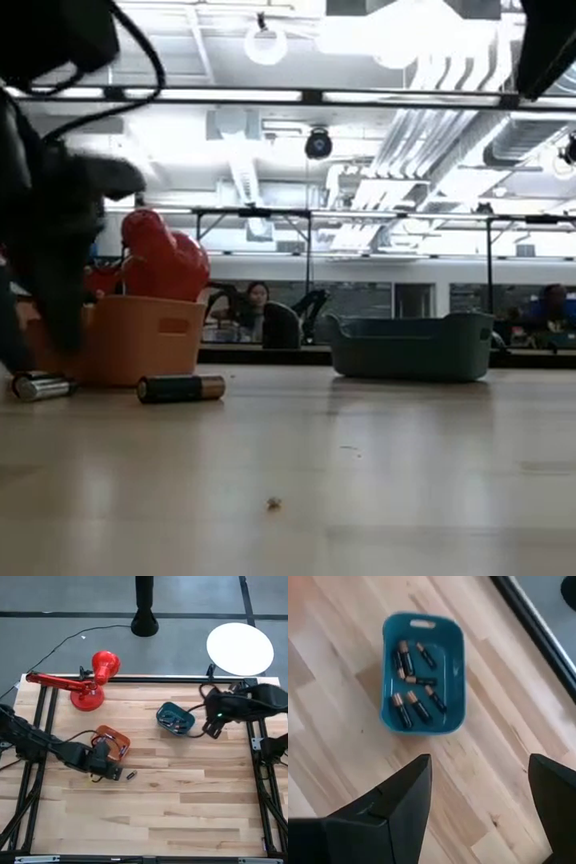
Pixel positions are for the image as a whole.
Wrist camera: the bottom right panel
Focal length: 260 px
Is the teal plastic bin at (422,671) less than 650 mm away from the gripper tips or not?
Yes
